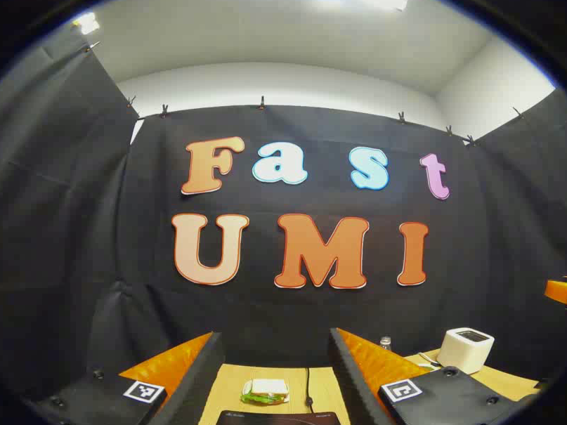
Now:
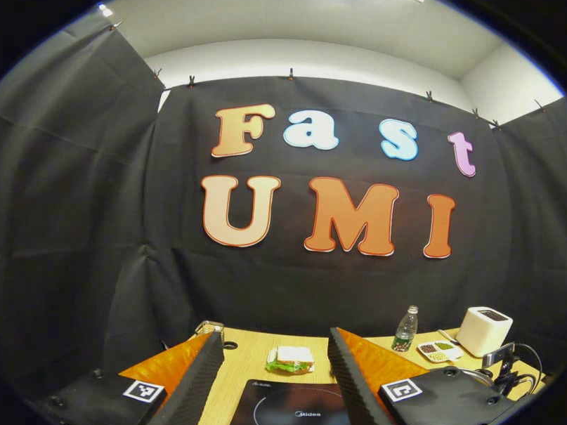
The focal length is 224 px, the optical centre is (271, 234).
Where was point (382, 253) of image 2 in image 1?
[354, 286]
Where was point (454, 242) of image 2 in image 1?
[428, 268]
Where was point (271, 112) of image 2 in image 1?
[241, 145]
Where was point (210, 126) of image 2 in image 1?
[181, 160]
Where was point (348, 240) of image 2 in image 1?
[318, 275]
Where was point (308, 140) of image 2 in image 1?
[276, 174]
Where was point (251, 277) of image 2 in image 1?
[223, 314]
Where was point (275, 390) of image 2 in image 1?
[250, 420]
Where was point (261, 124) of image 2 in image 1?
[230, 159]
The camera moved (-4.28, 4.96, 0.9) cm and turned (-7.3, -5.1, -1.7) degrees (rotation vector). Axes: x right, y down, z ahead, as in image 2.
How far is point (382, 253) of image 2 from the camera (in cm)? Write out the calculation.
Match in image 1: (354, 286)
Lens distortion: too large to triangulate
Depth ≈ 79.2 cm
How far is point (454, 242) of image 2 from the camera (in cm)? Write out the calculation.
Match in image 1: (428, 268)
Lens distortion: too large to triangulate
Depth ≈ 75.3 cm
